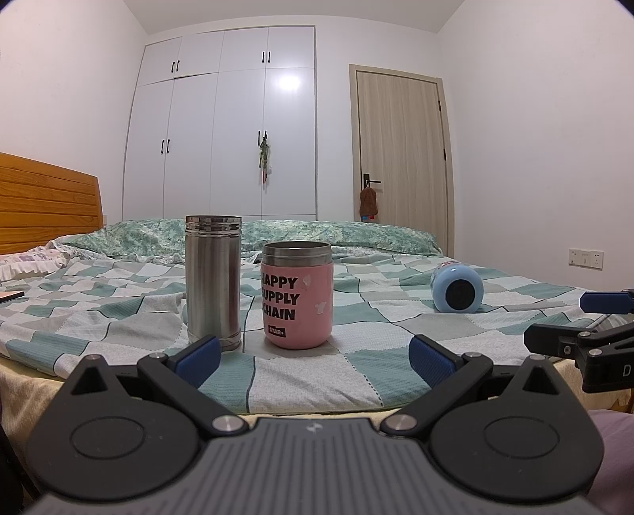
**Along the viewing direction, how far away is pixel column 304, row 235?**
117cm.

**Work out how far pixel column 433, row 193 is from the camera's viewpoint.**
240cm.

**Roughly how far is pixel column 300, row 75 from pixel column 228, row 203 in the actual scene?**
128cm.

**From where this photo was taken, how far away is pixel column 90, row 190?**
162cm.

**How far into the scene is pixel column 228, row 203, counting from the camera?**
226cm.

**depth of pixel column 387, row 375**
23cm.

